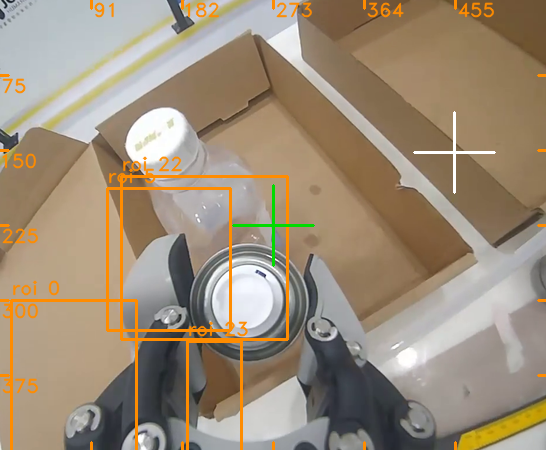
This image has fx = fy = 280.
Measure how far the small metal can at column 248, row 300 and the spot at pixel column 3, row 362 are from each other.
37.1 cm.
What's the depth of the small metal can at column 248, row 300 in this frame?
10.3 cm.
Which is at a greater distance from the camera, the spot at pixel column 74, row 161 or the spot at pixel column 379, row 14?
The spot at pixel column 379, row 14.
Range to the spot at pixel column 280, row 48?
41.0 cm.
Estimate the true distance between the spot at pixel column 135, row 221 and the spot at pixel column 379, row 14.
40.6 cm.
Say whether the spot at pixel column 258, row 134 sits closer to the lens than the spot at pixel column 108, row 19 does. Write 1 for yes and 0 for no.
1
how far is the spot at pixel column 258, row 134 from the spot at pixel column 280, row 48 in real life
15.2 cm.
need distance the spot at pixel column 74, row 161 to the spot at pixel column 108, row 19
206.6 cm.
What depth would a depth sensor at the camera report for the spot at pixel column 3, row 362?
26.9 cm.
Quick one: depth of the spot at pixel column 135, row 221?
27.5 cm.
